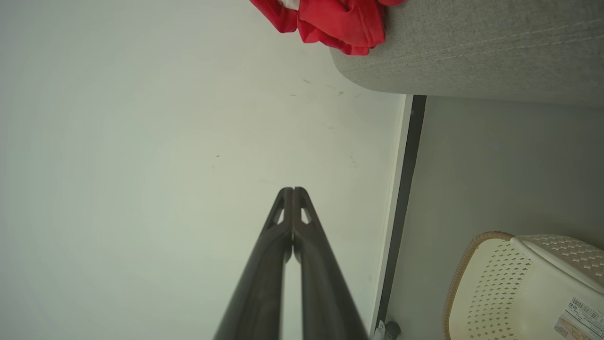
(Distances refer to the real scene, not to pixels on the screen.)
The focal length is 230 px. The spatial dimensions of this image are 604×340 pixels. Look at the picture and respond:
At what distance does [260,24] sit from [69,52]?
1.445 feet

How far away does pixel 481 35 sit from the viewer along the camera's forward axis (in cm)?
14.7

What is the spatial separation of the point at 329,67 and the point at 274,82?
0.479 feet

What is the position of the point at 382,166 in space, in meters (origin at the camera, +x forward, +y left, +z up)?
(0.720, -0.255, 0.069)

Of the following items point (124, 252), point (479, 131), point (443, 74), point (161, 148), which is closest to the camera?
point (443, 74)

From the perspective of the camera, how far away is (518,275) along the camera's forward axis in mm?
419

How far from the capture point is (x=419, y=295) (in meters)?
0.761

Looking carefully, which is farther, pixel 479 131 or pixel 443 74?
pixel 479 131

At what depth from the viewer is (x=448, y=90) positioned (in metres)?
0.249

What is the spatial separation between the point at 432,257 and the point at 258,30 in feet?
2.568

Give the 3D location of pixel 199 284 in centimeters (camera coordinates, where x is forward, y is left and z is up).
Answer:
(81.5, 37.0, -34.5)

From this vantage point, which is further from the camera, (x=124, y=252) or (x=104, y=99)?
(x=124, y=252)

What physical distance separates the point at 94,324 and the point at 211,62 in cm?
104.2

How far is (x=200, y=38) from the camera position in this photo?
1.696 ft

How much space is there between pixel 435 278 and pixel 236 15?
88.5cm

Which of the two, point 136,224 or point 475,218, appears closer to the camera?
point 475,218

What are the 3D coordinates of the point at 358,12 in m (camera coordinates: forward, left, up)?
(0.204, -0.051, 0.162)

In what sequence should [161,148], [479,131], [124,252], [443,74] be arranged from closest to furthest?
[443,74], [479,131], [161,148], [124,252]

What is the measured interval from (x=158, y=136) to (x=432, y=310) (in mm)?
951

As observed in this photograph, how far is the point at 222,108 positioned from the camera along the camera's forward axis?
0.588 metres

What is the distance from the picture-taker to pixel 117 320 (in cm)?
83.5

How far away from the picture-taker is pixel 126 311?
32.35 inches

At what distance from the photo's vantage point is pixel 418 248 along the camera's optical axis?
75.2 centimetres
